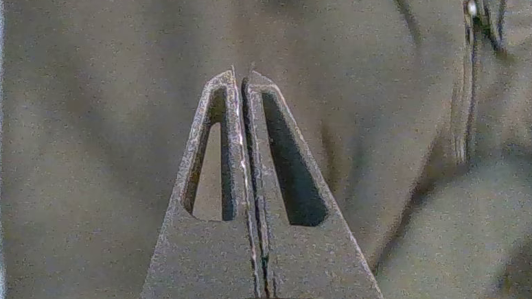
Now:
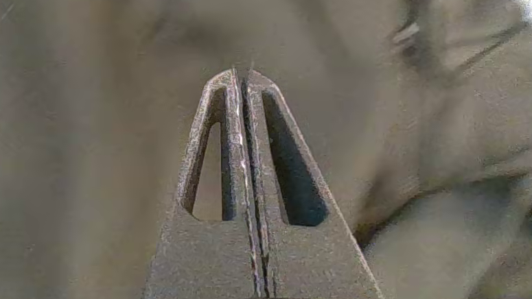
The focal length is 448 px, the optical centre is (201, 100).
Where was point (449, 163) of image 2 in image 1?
[502, 134]
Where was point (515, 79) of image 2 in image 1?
out of view
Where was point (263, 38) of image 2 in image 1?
[342, 4]
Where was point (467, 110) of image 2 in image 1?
[524, 85]
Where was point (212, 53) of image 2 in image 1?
[294, 16]
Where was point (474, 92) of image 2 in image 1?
out of view
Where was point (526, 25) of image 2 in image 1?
out of view
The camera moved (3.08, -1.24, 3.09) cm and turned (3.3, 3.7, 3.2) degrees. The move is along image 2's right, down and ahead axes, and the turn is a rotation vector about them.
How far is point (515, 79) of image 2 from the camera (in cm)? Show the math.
Same point in image 1: out of view, so can't triangulate
Estimated depth ~ 36.2 cm
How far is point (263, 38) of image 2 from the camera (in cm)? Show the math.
Same point in image 1: (342, 4)
Lens distortion: small
With the camera's turn undone = (342, 4) rotated by (-3.3, -3.7, -3.2) degrees = (305, 25)
Disparity in x = 305 - 263 = 42 px
Pixels from centre = 305 - 201 = 104 px
Depth = (focal length * move right - pixels from centre * move ahead) / disparity = (448 * 3.08 - 104 * 3.09) / 42 = (1379.84 - 321.36) / 42 = 1058.48 / 42 = 25.2 cm
